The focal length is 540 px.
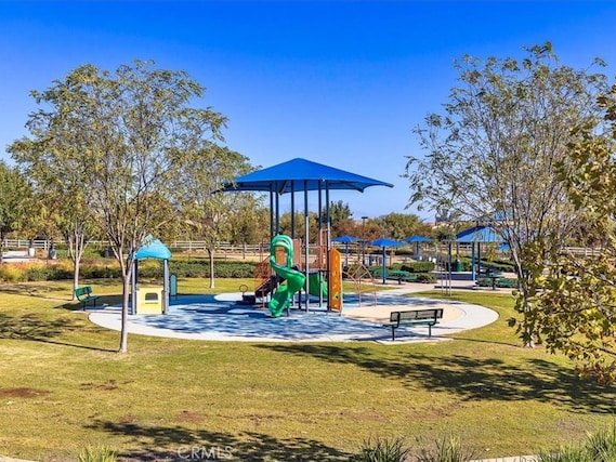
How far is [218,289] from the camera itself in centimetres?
2774

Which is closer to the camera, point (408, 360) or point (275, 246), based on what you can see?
point (408, 360)

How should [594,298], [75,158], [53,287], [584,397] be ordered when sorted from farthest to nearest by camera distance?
[53,287] → [75,158] → [584,397] → [594,298]

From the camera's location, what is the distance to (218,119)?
40.3ft

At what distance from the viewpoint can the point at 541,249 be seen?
460 cm

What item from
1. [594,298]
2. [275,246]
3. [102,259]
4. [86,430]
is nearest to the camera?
[594,298]

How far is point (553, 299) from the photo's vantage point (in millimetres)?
4514

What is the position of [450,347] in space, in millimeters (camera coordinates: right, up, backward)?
(3463, -2838, -13240)

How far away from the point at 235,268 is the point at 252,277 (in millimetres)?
1259

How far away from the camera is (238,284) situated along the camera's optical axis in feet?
102

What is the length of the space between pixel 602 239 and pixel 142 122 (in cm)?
949

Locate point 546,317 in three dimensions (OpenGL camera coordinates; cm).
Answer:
(196, -71, -452)

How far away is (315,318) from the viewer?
18.0m

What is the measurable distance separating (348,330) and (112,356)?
6619 mm

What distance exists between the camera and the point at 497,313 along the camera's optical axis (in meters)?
19.2

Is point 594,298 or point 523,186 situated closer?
point 594,298

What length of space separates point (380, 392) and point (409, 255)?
48268 mm

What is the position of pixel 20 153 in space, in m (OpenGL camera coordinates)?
(-7.03, 1.90, -13.01)

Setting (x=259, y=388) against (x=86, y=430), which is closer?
(x=86, y=430)

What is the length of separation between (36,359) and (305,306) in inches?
405

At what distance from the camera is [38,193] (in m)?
12.6

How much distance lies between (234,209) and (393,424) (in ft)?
74.1

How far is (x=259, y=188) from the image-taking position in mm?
22201
